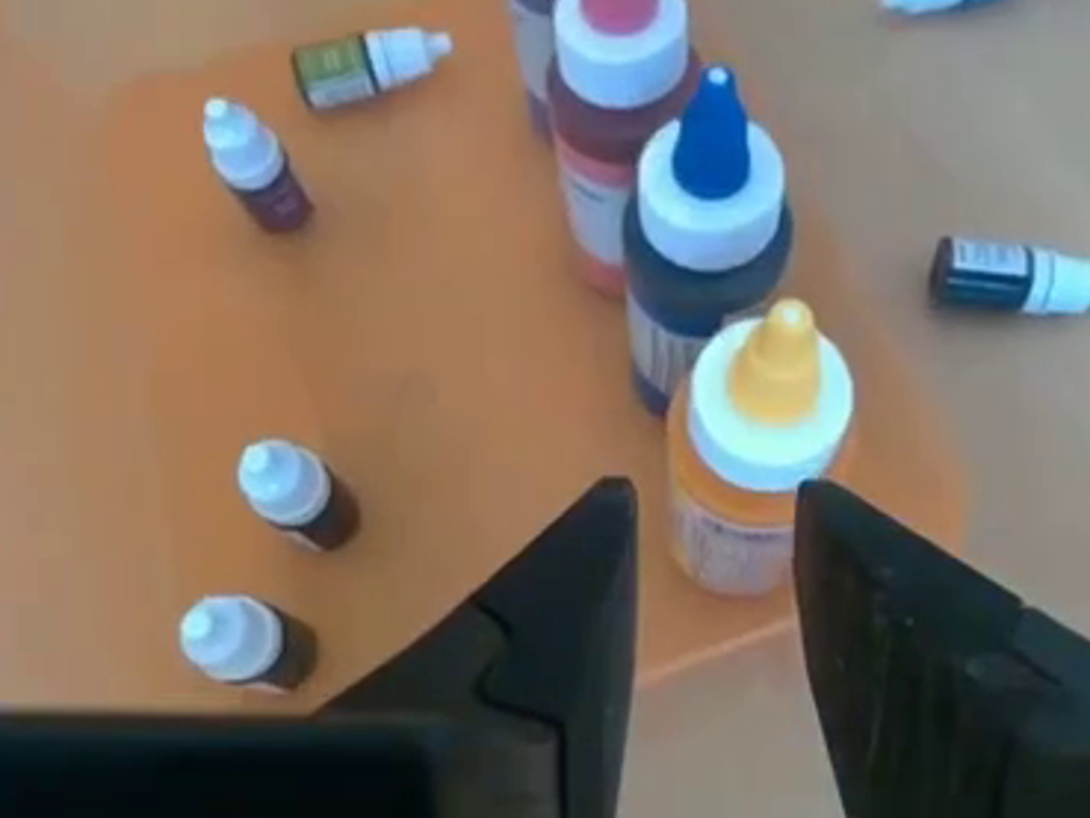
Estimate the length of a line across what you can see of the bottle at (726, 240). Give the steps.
True span ~ 3.3 cm
Endpoints: (624, 240), (790, 240)
Apparent span = 790 - 624 = 166 px
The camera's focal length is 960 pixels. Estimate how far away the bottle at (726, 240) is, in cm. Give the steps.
Distance = focal length * true span / apparent span = 960 * 3.3 / 166 = 19.1 cm
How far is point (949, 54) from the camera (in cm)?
30.7
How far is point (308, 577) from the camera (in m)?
0.247
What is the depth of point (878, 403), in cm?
26.1
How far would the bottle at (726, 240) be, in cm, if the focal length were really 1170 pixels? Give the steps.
Distance = focal length * true span / apparent span = 1170 * 3.3 / 166 = 23.3 cm
